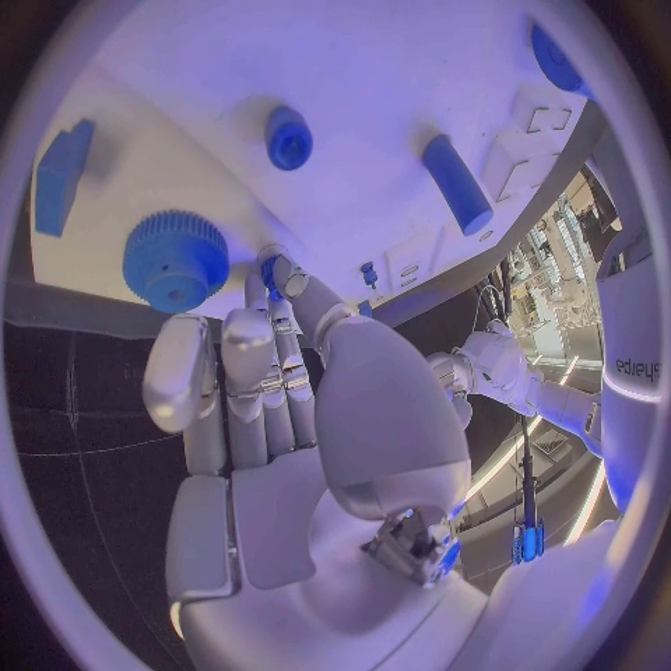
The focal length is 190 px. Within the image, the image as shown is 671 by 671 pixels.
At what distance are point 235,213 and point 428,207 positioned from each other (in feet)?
0.436

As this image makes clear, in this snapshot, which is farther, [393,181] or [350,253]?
[350,253]

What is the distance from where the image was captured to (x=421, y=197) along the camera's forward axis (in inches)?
4.08

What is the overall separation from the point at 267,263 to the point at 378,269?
128mm

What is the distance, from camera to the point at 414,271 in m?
0.224

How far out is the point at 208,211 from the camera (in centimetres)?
7.3

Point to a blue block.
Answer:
(62,175)

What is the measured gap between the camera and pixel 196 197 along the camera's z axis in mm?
63

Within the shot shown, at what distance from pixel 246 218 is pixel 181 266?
39mm

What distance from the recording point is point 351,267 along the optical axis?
7.03 inches

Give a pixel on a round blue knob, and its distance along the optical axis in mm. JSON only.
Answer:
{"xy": [290, 139], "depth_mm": 40}

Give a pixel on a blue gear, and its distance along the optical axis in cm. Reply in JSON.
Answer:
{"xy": [175, 259], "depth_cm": 6.9}

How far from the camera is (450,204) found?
0.219 ft

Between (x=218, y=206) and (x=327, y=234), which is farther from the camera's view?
(x=327, y=234)

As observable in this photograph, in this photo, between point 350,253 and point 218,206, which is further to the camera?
point 350,253

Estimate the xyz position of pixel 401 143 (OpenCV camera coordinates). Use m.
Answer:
(0.031, -0.066, 0.062)

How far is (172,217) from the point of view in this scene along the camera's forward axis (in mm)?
61

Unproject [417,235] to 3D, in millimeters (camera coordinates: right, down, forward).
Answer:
(82, -74, 156)

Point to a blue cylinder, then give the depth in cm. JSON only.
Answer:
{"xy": [457, 183], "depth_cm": 6.1}

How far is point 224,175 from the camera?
0.061m
